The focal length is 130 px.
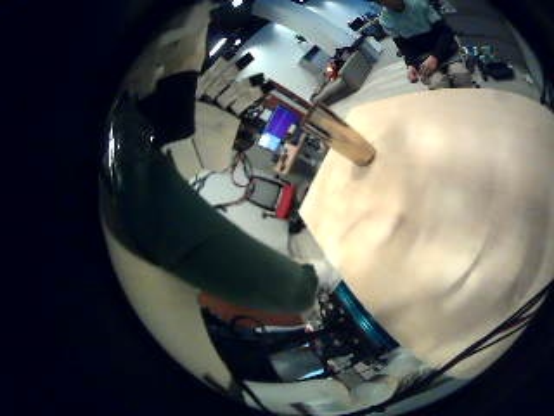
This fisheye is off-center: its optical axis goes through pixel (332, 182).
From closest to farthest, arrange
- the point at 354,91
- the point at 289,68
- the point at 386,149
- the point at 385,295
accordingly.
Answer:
the point at 385,295 < the point at 386,149 < the point at 354,91 < the point at 289,68

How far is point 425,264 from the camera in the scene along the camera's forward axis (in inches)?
8.94

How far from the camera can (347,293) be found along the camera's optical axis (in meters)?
0.388

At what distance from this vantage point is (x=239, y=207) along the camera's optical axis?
184.8 centimetres

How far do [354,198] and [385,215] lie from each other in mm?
150

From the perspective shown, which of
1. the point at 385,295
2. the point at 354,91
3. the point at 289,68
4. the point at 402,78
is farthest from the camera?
the point at 289,68

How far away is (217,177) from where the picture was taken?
167.9cm

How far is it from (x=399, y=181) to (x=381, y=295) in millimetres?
332

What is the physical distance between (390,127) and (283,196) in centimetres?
174.3

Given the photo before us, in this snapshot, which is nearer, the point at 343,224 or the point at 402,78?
the point at 343,224

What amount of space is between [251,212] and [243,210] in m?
0.156

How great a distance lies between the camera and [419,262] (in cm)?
23.8

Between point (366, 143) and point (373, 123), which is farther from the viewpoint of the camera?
point (373, 123)

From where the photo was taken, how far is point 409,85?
1285 millimetres

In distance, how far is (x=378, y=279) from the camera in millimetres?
294

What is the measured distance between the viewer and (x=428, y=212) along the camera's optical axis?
0.891 ft

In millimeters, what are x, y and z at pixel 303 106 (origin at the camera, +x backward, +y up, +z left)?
(-3726, 2439, 916)

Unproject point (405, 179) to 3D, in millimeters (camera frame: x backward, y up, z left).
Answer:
(-354, 11, -218)

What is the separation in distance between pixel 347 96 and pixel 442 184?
3.122 meters

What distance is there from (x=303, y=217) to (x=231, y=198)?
173.7 cm

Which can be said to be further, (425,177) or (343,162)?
(343,162)

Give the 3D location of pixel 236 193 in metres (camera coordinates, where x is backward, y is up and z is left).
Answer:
(-1.829, -0.167, 1.583)

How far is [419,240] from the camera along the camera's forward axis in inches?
10.34
